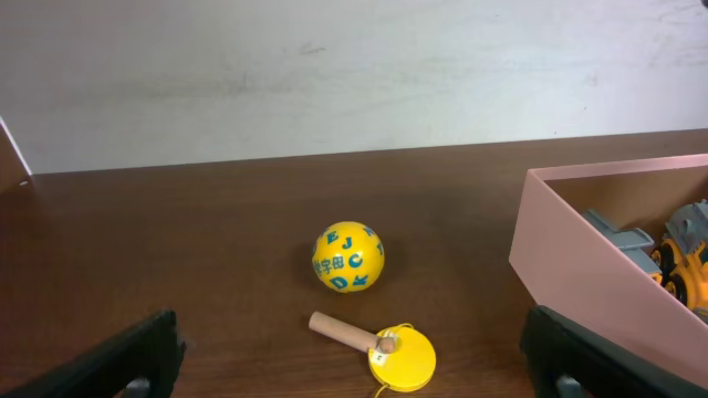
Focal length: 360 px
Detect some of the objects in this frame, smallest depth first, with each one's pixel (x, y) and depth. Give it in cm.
pink box: [568, 265]; 26.1 cm
yellow rattle drum: [401, 357]; 26.3 cm
yellow toy truck: [682, 255]; 29.1 cm
yellow ball: [347, 257]; 31.9 cm

